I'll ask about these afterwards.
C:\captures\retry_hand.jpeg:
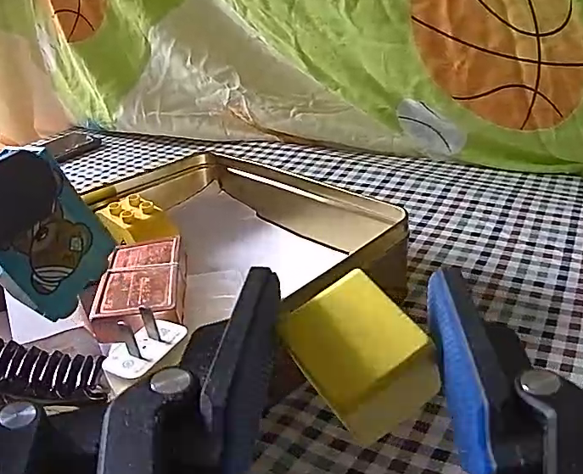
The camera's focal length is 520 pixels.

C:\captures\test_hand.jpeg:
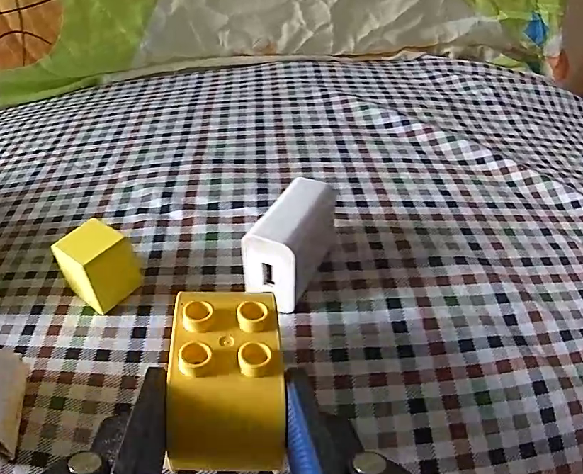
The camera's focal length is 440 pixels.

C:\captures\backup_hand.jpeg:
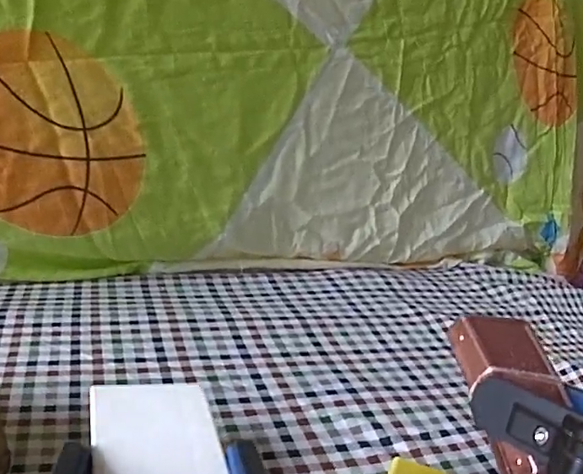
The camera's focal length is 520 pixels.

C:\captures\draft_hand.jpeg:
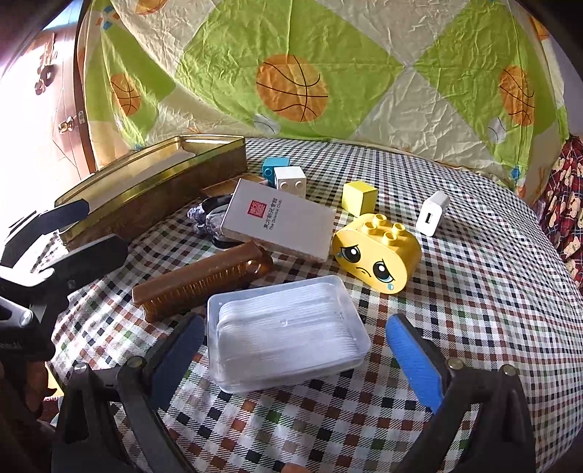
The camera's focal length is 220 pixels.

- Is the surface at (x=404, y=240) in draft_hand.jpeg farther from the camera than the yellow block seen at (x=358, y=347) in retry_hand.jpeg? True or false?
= true
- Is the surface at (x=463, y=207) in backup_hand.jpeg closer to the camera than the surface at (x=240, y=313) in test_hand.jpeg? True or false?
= false
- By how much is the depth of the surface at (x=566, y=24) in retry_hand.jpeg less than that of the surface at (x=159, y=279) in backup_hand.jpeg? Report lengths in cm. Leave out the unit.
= 8.4
